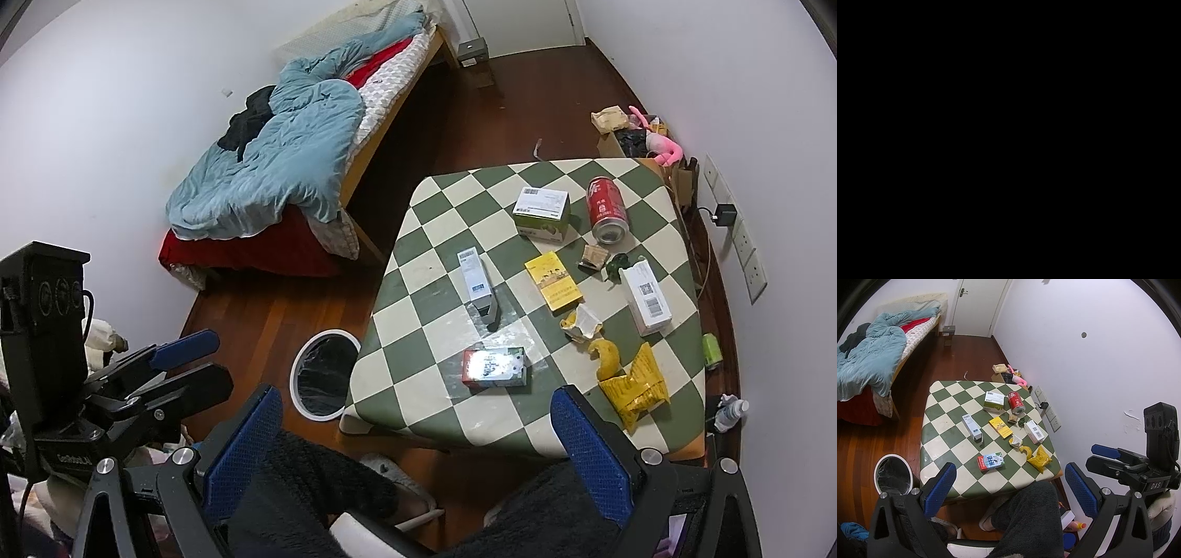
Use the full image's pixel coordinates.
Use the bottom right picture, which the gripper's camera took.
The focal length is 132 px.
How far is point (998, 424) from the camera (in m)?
0.551
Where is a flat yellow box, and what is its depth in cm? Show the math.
Pixel: (1001, 427)
Edges: (992, 419), (1009, 436)
Span in the image = √((1009 − 992)² + (436 − 419)²) = 24 px
Actual span ≈ 9.9 cm
Distance from the camera = focal length × actual span ÷ span in the image = 132 × 9.9 ÷ 24 = 54.4 cm
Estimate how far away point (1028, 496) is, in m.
0.404
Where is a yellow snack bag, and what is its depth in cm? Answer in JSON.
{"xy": [1039, 458], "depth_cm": 48.5}
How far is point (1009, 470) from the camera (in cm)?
46.7
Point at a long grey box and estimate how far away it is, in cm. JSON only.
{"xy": [973, 427], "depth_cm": 48.1}
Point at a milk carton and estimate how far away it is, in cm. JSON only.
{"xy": [991, 461], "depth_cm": 42.8}
